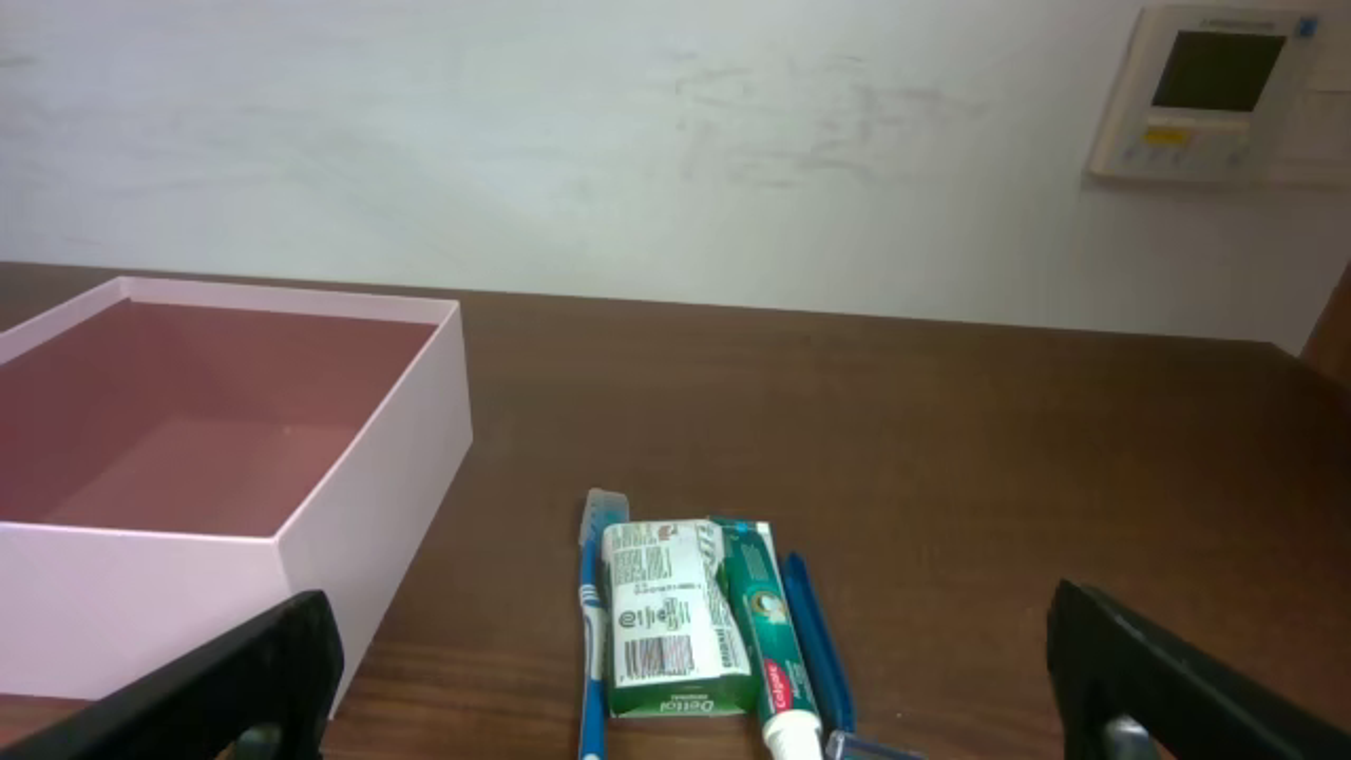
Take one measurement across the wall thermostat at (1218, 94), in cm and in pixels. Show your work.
Actual size ≈ 14.0 cm
Edge pixels: (1115, 89), (1292, 99)
Size in the image = √((1292 - 1115)² + (99 - 89)²) = 177 px
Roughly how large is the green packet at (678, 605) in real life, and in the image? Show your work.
Actual size ≈ 8.4 cm
Edge pixels: (676, 520), (682, 714)
Size in the image = √((682 - 676)² + (714 - 520)²) = 194 px
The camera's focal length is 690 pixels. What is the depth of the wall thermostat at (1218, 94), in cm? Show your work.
Distance from the camera = focal length · actual size / size in the image = 690 · 14.0 / 177 = 54.6 cm
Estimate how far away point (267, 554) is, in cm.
21.9
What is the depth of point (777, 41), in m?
0.52
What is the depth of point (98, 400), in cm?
36.5
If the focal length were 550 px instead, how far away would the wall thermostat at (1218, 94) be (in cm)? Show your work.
Distance from the camera = focal length · actual size / size in the image = 550 · 14.0 / 177 = 43.5 cm
